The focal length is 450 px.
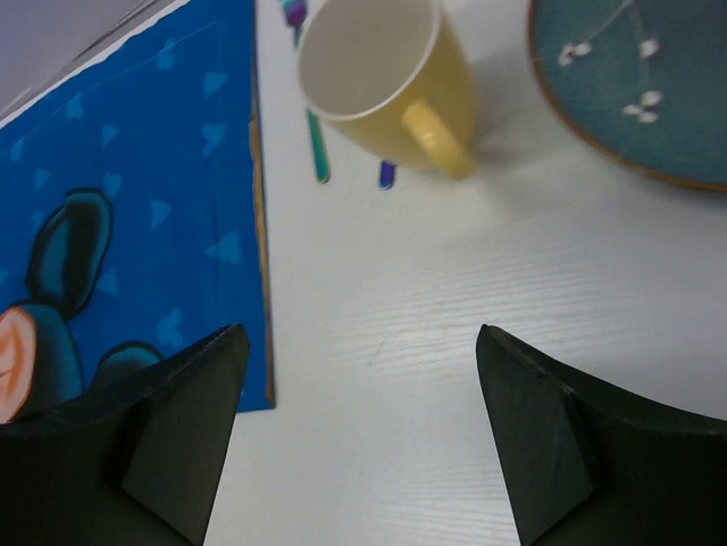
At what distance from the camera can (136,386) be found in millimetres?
91

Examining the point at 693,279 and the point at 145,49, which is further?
the point at 145,49

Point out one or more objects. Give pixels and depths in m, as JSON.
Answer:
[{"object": "mug", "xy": [381, 81], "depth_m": 0.272}, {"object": "fork", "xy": [318, 142], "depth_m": 0.347}, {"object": "plate", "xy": [636, 91], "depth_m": 0.230}]

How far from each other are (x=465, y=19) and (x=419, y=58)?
0.07 m

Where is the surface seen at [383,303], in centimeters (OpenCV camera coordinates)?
(1.6, 2.1, 29.7)

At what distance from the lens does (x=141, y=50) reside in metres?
0.49

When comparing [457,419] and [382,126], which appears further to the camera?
[457,419]

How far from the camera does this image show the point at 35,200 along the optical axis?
1.810ft

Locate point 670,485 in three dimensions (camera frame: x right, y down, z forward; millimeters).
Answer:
(39, 27, 56)

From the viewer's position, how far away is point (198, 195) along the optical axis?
1.313ft

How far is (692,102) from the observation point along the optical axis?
0.22 meters

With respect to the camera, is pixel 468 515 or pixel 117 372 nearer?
pixel 468 515

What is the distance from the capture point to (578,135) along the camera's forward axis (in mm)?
233

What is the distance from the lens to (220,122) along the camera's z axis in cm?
40.3

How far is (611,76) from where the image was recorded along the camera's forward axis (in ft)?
0.77

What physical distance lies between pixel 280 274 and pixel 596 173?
22.3 centimetres

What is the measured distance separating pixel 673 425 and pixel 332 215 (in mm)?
280

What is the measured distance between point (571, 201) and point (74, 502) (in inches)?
10.03
